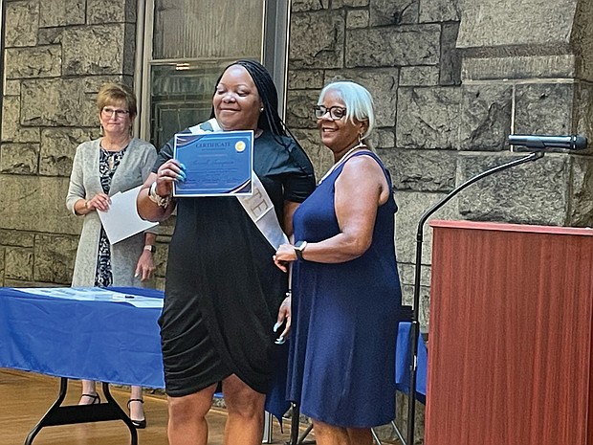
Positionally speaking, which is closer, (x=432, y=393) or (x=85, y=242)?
(x=432, y=393)

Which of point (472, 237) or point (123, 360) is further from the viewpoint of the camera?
point (123, 360)

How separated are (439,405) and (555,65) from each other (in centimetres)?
182

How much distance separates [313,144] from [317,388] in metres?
2.94

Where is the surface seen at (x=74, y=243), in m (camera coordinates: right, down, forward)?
(-1.33, 0.13, 6.97)

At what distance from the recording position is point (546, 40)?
160 inches

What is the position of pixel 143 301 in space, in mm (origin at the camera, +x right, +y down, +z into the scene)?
(-561, 292, 4270)

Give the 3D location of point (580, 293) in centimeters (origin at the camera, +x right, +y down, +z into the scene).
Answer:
(60, 15, 246)

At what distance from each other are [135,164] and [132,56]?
1598 mm

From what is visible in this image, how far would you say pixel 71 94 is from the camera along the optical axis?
7047 millimetres

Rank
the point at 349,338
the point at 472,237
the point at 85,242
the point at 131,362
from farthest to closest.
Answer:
1. the point at 85,242
2. the point at 131,362
3. the point at 349,338
4. the point at 472,237

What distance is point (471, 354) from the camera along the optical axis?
2602 millimetres

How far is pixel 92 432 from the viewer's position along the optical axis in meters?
5.28

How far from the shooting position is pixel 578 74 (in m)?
4.06

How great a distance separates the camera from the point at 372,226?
3094 millimetres

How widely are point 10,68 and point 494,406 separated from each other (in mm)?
5481

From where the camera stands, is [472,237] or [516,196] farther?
[516,196]

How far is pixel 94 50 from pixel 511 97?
11.3ft

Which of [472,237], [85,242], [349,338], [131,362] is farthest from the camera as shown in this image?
[85,242]

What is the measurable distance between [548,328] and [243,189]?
43.4 inches

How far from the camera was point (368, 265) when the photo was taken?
3158mm

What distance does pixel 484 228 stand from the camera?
2.59m

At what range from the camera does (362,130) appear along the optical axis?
327 centimetres
